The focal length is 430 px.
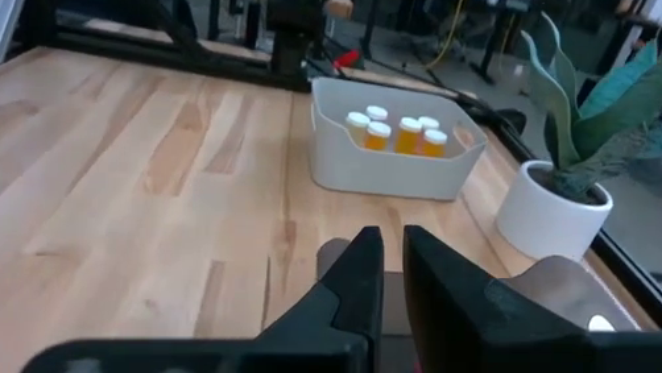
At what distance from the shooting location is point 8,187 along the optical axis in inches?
14.73

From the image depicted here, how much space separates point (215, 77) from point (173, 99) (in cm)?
11.9

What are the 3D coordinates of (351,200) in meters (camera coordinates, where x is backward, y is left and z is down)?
(-0.459, -0.022, 0.015)

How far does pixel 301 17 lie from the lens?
2.082 ft

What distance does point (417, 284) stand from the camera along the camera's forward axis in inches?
3.49

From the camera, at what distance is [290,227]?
40.2 centimetres

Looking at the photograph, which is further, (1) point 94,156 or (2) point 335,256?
(1) point 94,156

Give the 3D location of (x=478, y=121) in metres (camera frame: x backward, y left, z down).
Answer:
(-0.753, -0.264, -0.116)

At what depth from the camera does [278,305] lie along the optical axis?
1.055ft

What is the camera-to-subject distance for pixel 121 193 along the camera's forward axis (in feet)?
1.305

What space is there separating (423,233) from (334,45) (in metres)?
0.632

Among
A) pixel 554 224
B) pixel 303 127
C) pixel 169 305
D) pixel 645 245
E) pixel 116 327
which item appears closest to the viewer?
pixel 116 327

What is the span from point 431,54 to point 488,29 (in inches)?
26.53

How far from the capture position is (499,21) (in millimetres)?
4494

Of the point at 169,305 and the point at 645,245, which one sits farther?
the point at 645,245

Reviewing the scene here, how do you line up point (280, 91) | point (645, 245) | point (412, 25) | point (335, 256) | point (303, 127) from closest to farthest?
1. point (335, 256)
2. point (303, 127)
3. point (280, 91)
4. point (645, 245)
5. point (412, 25)

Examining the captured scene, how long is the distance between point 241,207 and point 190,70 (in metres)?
0.364

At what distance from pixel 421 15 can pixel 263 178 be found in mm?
4450

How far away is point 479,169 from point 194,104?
0.401 meters

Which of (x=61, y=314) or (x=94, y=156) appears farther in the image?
(x=94, y=156)

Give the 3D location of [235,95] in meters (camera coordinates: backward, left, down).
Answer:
(-0.641, 0.140, -0.135)

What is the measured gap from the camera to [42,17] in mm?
632

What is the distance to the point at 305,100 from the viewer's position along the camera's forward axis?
67.6cm
